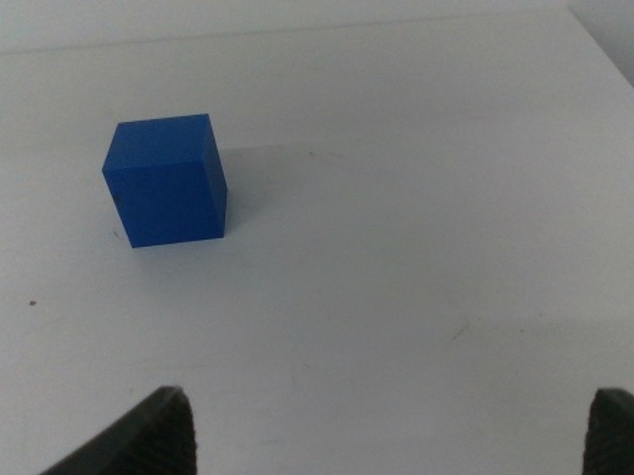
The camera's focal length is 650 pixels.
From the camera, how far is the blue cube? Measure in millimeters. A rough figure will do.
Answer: It's roughly 336 millimetres from the lens.
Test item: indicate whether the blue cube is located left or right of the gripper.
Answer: Left, judging by the image.
